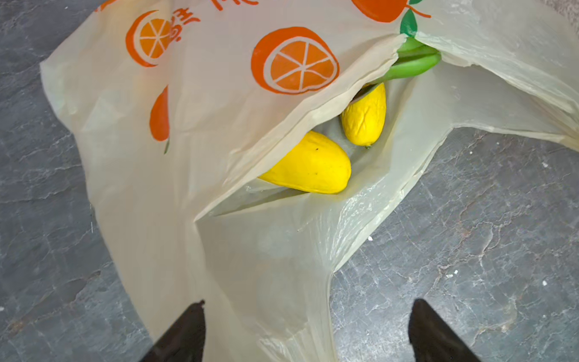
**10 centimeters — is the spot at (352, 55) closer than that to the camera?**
Nope.

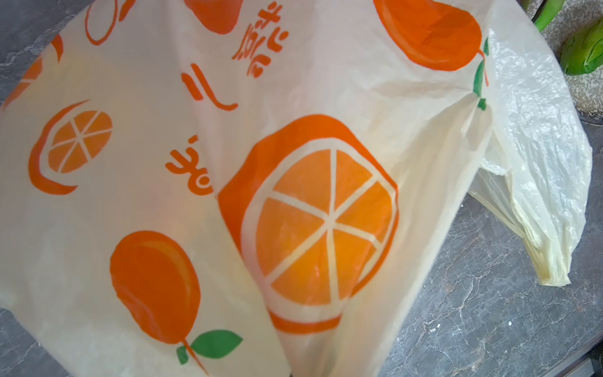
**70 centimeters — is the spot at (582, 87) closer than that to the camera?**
Yep.

